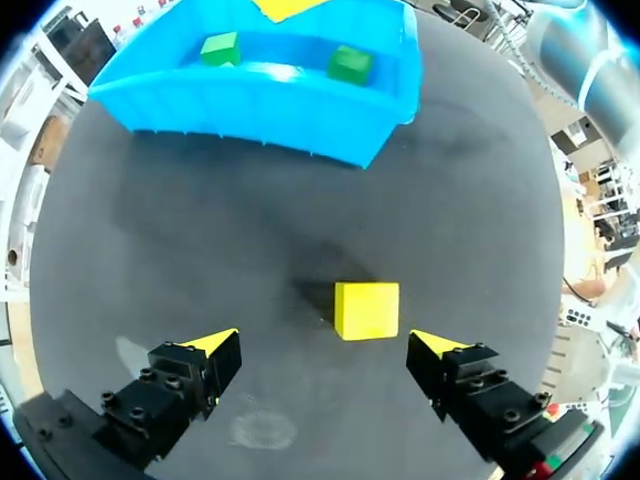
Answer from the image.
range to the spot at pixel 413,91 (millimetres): 91
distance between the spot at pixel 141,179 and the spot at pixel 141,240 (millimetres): 52
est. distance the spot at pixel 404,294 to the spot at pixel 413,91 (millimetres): 127
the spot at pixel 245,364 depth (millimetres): 133
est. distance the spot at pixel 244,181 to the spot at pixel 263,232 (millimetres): 39
